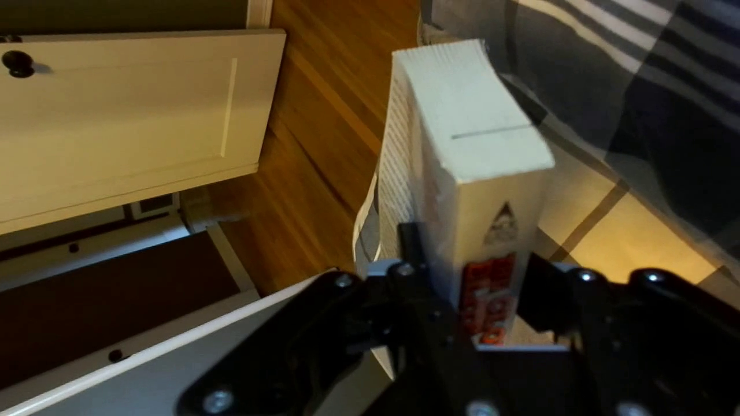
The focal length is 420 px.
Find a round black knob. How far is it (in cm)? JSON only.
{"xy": [19, 63], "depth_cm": 126.4}
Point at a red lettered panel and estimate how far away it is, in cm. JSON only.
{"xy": [488, 295], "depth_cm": 13.1}
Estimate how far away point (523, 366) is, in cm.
9.1
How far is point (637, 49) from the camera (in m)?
0.180
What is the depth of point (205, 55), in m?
1.630
